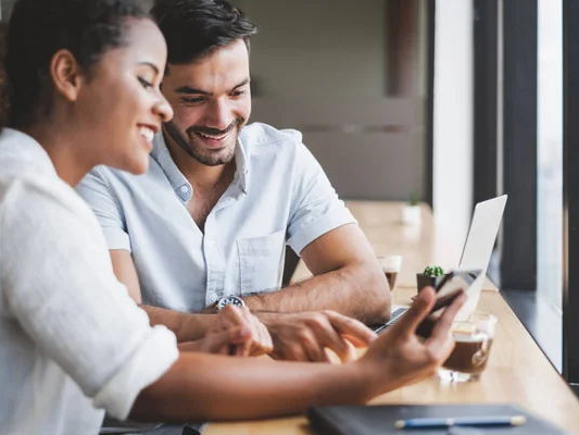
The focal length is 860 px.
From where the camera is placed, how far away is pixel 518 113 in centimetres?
388

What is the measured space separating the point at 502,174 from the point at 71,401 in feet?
11.4

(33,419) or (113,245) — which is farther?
(113,245)

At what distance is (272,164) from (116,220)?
42 centimetres

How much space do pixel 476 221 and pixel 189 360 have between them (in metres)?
0.76

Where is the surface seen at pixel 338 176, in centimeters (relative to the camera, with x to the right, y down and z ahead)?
(34, -29, 606)

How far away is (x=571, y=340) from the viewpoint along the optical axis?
2304 mm

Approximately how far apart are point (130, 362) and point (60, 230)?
195 mm

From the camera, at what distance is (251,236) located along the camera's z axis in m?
2.09

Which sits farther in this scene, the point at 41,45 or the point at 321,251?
the point at 321,251

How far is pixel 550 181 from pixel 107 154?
2664mm

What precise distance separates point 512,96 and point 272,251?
7.15ft

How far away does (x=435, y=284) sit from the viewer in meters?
1.32

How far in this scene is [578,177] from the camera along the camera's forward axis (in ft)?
7.33

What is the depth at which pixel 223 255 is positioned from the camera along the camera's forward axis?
2.06 metres

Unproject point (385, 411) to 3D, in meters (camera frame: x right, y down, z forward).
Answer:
(0.13, 0.26, 1.17)

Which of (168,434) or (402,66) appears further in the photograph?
(402,66)

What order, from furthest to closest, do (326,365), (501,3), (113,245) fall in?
1. (501,3)
2. (113,245)
3. (326,365)

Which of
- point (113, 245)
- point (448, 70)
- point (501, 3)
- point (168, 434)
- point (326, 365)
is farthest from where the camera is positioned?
point (448, 70)

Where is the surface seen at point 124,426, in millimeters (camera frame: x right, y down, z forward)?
(-341, 432, 1776)

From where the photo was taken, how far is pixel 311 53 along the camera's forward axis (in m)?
5.97

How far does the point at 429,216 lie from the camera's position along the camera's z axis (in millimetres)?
4879

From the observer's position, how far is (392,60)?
5.95 metres
